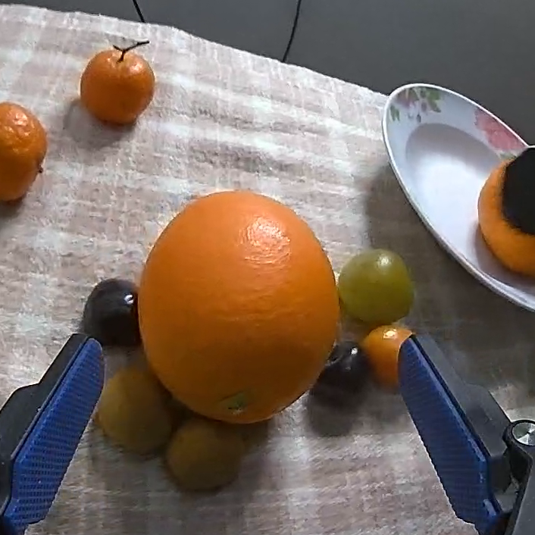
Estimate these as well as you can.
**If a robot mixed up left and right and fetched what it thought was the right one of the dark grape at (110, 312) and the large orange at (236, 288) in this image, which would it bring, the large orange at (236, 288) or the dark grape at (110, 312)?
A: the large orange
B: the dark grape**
B

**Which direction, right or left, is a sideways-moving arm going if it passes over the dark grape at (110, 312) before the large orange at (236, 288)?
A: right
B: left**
A

